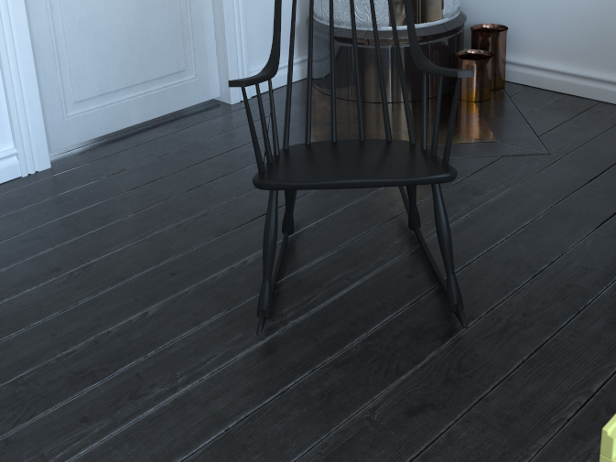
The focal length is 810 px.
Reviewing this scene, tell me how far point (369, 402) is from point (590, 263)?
87 centimetres

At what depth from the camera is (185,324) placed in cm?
220

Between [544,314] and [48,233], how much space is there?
5.14 ft

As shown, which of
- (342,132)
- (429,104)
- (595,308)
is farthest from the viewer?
(429,104)

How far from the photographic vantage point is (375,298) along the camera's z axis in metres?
2.26

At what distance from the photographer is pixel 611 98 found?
3493mm

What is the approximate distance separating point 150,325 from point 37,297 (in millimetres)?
381

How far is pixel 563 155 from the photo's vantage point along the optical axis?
304cm

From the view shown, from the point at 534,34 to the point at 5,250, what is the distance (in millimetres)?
2471

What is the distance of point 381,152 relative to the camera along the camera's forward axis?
7.43 ft

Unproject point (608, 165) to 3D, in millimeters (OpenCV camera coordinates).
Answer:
(1092, -240, 2951)

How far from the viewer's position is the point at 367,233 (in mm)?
2581

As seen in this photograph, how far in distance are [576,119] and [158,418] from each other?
88.7 inches

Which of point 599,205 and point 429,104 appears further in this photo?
point 429,104

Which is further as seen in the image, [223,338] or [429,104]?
[429,104]

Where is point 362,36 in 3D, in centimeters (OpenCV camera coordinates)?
(25, -86, 351)

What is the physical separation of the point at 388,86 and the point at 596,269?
1.54 meters

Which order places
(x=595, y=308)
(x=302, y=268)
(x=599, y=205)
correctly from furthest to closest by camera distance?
(x=599, y=205), (x=302, y=268), (x=595, y=308)

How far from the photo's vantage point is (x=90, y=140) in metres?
3.40

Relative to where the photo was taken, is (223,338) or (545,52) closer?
(223,338)

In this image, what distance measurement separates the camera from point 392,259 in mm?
2439

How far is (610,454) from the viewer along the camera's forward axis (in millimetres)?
1230

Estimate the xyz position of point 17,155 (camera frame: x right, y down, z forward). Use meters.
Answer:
(-1.10, -0.29, 3.05)
